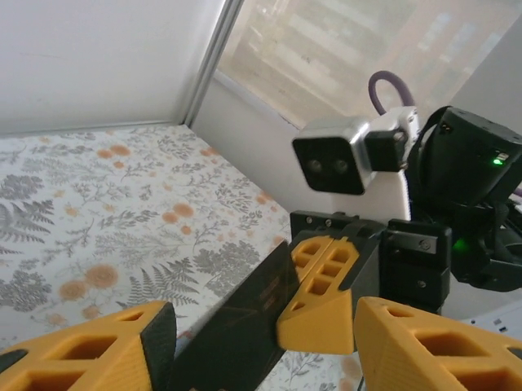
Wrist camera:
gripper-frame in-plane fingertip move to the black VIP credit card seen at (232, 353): left 1.2 centimetres and down 4.1 centimetres
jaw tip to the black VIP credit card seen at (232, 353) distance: 4.6 centimetres
